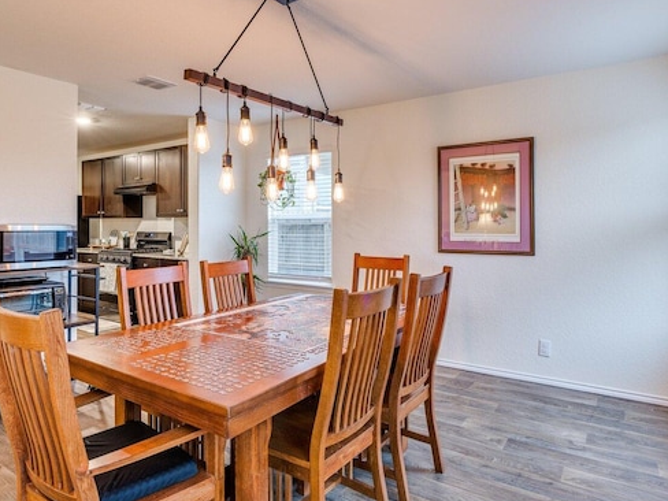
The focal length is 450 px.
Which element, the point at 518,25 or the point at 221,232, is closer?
the point at 518,25

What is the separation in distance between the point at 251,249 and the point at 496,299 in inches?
105

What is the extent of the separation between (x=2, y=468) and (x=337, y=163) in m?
3.46

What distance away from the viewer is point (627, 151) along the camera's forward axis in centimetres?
321

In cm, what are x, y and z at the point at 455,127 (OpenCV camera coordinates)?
(105, -108, 388)

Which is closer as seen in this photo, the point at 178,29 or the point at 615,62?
the point at 178,29

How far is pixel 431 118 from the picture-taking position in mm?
3978

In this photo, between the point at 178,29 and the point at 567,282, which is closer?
the point at 178,29

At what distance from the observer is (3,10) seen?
88.3 inches

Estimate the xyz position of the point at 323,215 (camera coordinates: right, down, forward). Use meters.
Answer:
(-0.11, -0.38, 4.71)

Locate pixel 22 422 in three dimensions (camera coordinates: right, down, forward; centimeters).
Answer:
(-94, 52, 135)

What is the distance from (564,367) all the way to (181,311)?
2861 millimetres

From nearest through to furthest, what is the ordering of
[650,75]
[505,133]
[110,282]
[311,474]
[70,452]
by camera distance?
[70,452] < [311,474] < [650,75] < [505,133] < [110,282]

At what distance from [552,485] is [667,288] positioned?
173 cm

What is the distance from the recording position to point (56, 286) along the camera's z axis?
3158mm

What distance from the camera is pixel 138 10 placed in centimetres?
228

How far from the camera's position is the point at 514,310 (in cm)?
369

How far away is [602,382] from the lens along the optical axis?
339 cm

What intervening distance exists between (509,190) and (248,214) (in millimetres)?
2899

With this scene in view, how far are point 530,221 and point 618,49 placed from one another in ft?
4.27

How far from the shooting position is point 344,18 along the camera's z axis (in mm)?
2411

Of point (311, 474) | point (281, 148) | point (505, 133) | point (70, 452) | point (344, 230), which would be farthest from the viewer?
point (344, 230)

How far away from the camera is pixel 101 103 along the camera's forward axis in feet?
13.3
